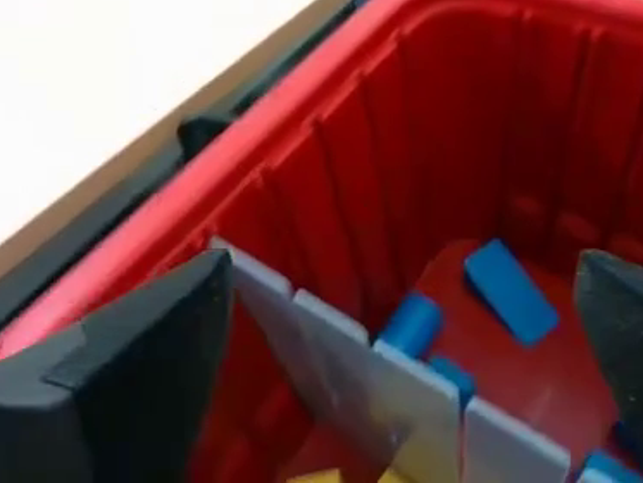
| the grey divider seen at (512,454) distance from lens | 16 cm |
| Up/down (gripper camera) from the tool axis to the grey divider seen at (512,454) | down |
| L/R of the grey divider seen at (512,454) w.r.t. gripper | right |
